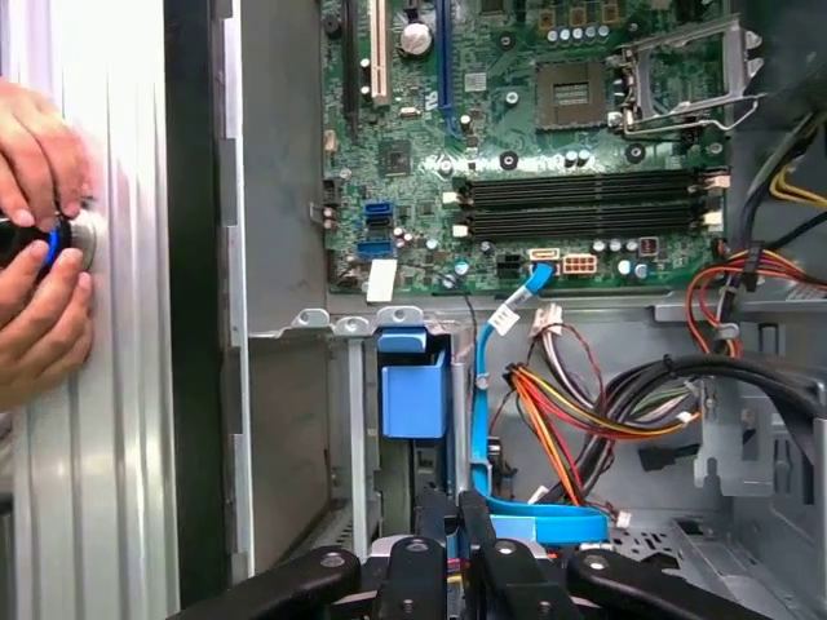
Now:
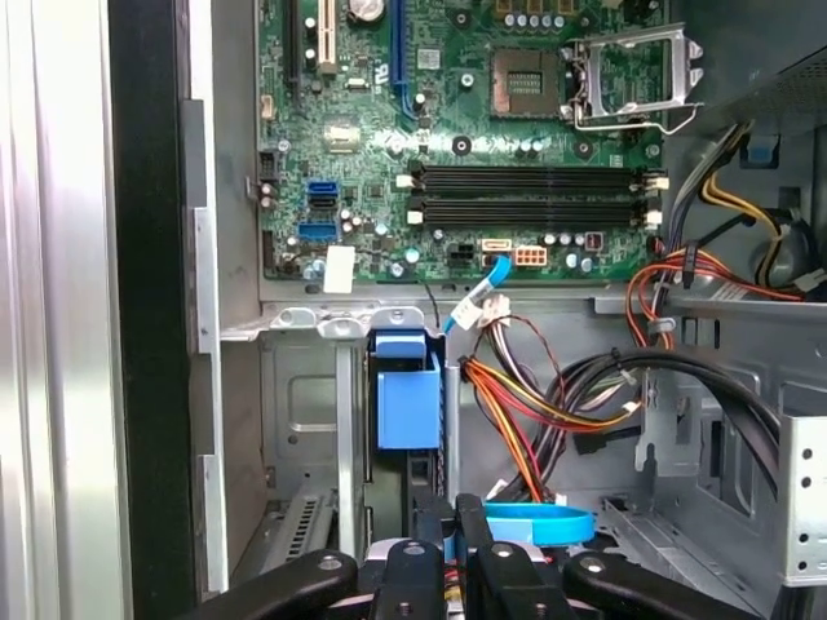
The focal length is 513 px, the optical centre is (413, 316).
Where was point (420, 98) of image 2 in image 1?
[465, 119]
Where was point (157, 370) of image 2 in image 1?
[196, 359]
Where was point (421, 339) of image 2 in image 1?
[422, 335]
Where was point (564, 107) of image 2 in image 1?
[612, 114]
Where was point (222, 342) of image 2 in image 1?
[251, 339]
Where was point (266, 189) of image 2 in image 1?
[328, 212]
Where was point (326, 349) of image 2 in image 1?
hidden
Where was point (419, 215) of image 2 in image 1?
[464, 228]
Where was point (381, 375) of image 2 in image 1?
[385, 368]
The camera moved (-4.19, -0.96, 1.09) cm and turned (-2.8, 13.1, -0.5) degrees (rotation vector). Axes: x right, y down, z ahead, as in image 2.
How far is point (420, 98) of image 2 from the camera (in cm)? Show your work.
Same point in image 1: (465, 119)
Lens distortion: small
Without the rotation = (465, 119) rotated by (2.8, -13.1, 0.5) degrees = (349, 89)
Disparity in x = 349 - 420 = -71 px
Pixels from centre = 349 - 413 = -64 px
Depth = (focal length · move right - pixels from centre · move ahead) / disparity = (513 · (-4.19) - (-64) · 1.09) / (-71) = (-2149.47 - (-69.76)) / (-71) = -2079.71 / (-71) = 29.3 cm
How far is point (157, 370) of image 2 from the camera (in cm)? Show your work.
Same point in image 1: (196, 359)
Lens distortion: small
Without the rotation = (196, 359) rotated by (2.8, -13.1, 0.5) degrees = (41, 335)
Disparity in x = 41 - 157 = -116 px
Pixels from centre = 41 - 413 = -372 px
Depth = (focal length · move right - pixels from centre · move ahead) / disparity = (513 · (-4.19) - (-372) · 1.09) / (-116) = (-2149.47 - (-405.48)) / (-116) = -1743.99 / (-116) = 15.0 cm
